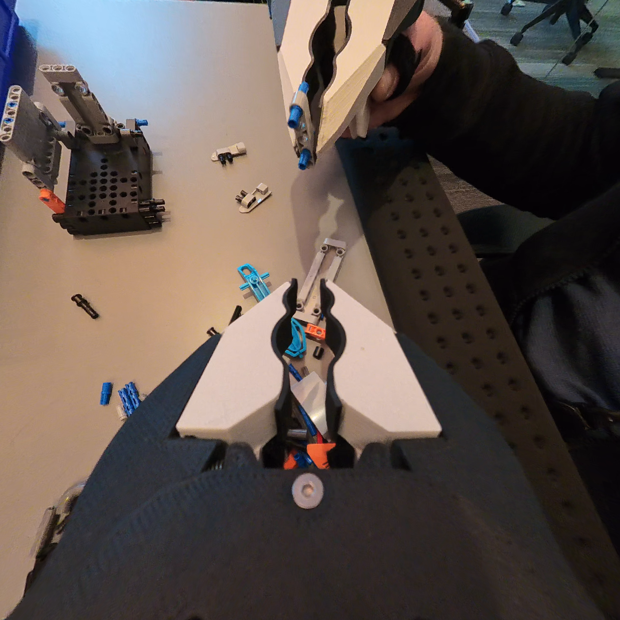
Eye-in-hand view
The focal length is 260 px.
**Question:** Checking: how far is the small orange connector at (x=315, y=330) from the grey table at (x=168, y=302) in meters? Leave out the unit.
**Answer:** 0.128

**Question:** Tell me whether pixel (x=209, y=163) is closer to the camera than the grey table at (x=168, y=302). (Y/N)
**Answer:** N.

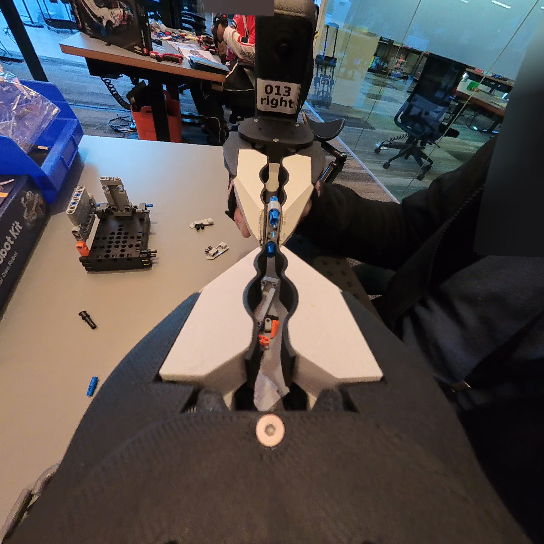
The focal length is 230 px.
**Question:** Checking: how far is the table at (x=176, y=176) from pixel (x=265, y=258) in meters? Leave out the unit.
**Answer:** 0.425

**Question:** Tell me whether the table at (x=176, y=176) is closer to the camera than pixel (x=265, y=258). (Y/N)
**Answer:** N.

